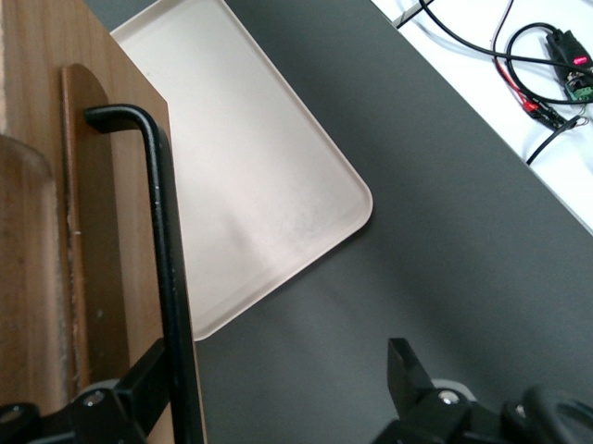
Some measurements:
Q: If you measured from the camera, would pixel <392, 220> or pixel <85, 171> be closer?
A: pixel <85, 171>
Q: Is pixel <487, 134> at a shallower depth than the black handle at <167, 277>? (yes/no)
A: no
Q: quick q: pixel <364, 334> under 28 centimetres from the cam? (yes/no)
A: no
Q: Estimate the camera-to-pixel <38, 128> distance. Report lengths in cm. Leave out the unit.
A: 13
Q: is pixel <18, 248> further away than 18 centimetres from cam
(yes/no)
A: no
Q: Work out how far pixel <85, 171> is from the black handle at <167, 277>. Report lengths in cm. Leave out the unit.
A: 6
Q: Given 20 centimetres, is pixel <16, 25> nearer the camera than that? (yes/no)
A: yes
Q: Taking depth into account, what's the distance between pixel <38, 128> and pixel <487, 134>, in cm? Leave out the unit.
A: 41
